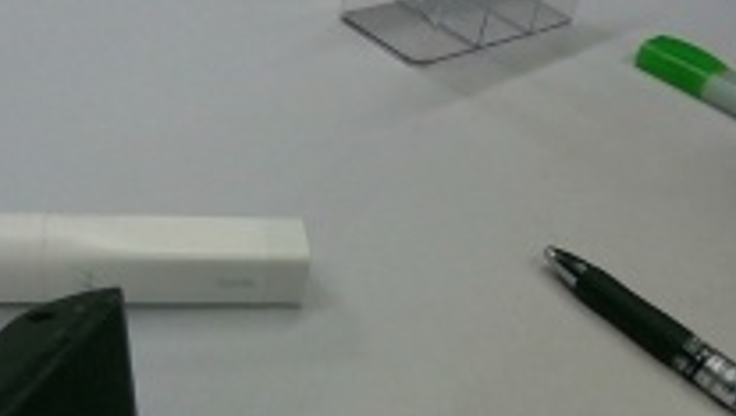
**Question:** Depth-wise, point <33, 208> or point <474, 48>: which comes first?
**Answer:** point <33, 208>

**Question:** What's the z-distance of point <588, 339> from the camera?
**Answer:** 0.232 m

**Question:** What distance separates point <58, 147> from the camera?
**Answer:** 0.268 m

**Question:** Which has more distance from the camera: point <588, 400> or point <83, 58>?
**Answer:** point <83, 58>

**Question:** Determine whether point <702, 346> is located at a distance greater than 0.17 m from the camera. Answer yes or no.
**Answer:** yes

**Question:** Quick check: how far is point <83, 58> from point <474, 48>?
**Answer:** 0.181 m

